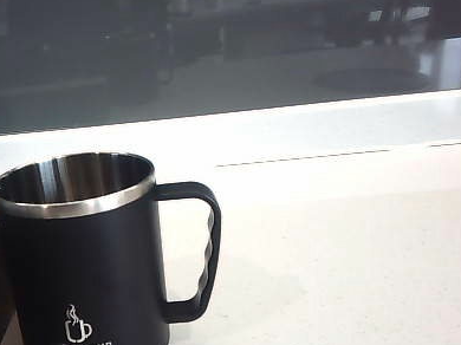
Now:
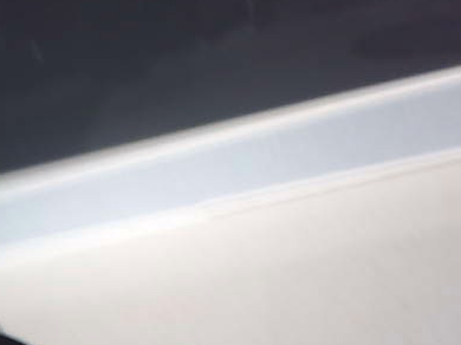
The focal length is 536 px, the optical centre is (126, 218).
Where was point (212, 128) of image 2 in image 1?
[219, 113]
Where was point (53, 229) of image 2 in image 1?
hidden
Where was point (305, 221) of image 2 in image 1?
[274, 176]
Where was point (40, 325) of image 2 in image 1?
hidden
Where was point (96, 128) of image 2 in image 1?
[141, 103]
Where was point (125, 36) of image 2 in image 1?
[172, 44]
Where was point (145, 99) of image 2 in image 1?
[178, 88]
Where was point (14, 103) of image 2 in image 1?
[88, 78]
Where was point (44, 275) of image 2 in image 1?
hidden
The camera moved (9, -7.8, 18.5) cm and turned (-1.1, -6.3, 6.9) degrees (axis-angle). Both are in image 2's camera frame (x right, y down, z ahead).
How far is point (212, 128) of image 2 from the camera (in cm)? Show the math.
Match in image 1: (219, 113)
Lens distortion: small
Corrected for the turn = (219, 113) rotated by (1.1, 6.3, -6.9) degrees = (267, 85)
Parallax in x = 267 − 212 = 55 px
Pixels from centre = 267 − 126 = 141 px
Depth = (focal length × move right − pixels from centre × move ahead) / parallax = (536 × 9 − 141 × 18.5) / 55 = (4824 − 2608.5) / 55 = 2215.5 / 55 = 40.3 cm
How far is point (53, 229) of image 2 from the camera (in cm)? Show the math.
Match in image 1: hidden, so can't triangulate
Depth ≈ 42.7 cm
